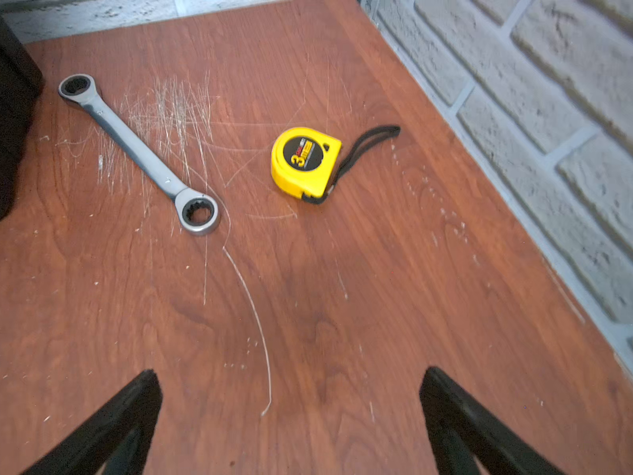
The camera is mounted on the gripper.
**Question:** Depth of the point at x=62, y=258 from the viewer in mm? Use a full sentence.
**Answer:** Relative to the camera, the point at x=62, y=258 sits at a depth of 192 millimeters.

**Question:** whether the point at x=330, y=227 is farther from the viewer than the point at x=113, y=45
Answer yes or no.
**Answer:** No

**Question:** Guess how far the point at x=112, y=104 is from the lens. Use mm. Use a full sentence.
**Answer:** Relative to the camera, the point at x=112, y=104 sits at a depth of 255 millimeters.

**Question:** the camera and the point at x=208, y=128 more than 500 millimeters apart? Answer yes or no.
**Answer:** No

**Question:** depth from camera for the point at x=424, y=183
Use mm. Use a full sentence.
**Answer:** From where the picture was taken, the point at x=424, y=183 is about 275 millimeters away.

